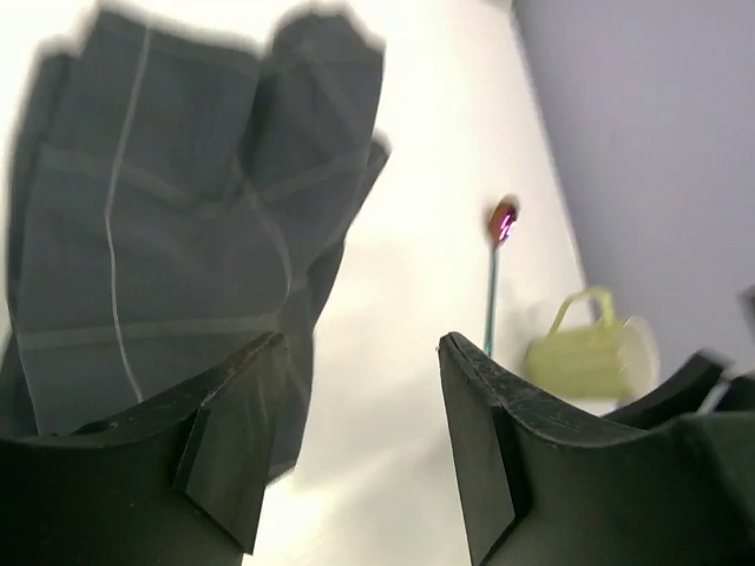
Is the gripper to the left of the pale yellow-green mug at x=590, y=349 in the image?
1) Yes 2) No
Answer: 1
From the wrist camera view, how far is the cloth at x=177, y=236 from the fingertips?
1) 18.9 centimeters 2) 62.0 centimeters 3) 112.3 centimeters 4) 34.2 centimeters
Answer: 1
What is the current distance between the fingertips and the utensil at x=496, y=276?
1) 38.7 centimeters 2) 77.5 centimeters 3) 19.3 centimeters
Answer: 1
